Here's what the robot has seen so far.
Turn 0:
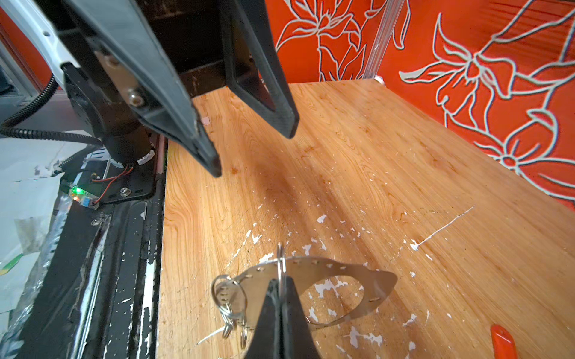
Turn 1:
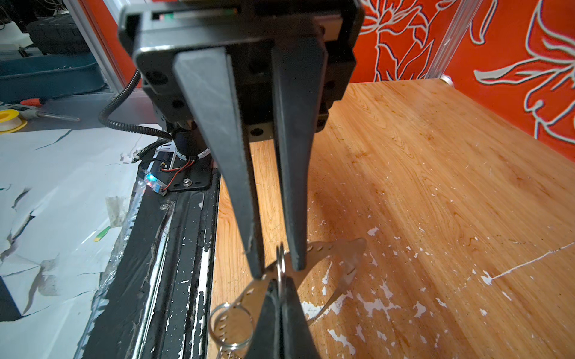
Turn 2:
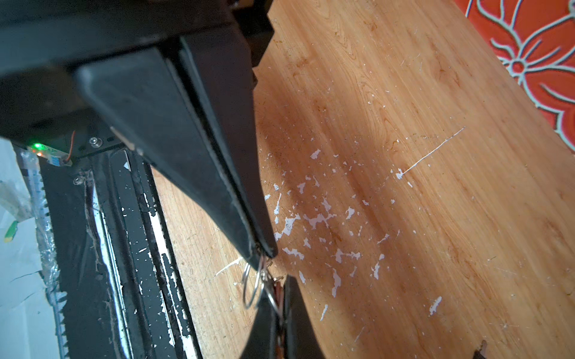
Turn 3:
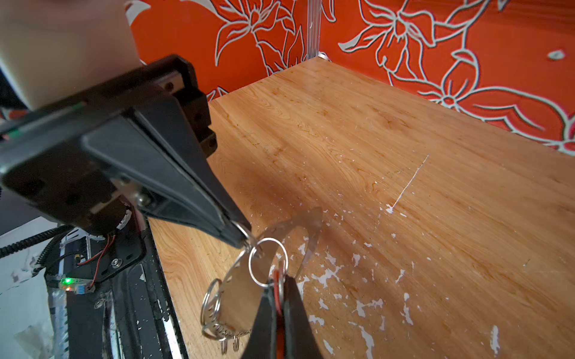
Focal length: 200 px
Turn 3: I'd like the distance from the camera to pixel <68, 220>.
11.0 centimetres from the camera.

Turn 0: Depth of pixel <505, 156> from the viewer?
Pixel <505, 156> sits about 48.4 centimetres away.

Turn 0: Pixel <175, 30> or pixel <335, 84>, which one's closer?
The nearer one is pixel <175, 30>.

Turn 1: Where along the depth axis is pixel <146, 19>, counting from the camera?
Around 8.0 centimetres.

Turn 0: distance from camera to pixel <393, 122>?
It's about 55.9 centimetres away.

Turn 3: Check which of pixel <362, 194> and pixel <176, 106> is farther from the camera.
Looks like pixel <362, 194>.

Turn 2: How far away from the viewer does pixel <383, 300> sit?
Close to 26.9 centimetres.

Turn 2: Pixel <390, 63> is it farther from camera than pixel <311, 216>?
yes

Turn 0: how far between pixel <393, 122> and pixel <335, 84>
Best guess: 25.5 centimetres.

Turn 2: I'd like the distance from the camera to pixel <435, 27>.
The camera is 44.0 centimetres from pixel <435, 27>.

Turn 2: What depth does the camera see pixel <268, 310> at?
Approximately 7.4 centimetres.

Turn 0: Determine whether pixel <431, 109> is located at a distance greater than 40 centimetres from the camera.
yes

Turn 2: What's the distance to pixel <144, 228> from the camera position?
It's 26.1 centimetres away.

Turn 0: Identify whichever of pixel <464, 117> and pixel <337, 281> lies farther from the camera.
It would be pixel <464, 117>.

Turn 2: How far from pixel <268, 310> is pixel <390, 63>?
Somewhere around 46.1 centimetres.

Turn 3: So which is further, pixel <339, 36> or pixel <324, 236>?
The more distant is pixel <339, 36>.

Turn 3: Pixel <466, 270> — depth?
Looks like 27.6 centimetres.

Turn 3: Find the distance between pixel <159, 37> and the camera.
It's roughly 52.0 centimetres from the lens.

